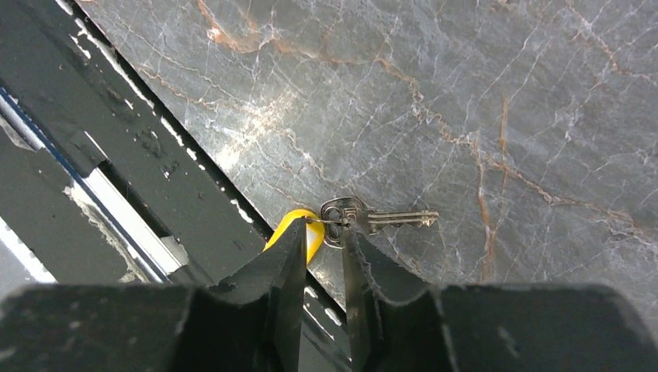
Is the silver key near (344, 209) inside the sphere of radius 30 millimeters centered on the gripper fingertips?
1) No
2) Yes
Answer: 2)
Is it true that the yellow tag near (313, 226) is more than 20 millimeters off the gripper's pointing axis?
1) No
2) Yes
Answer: 1)
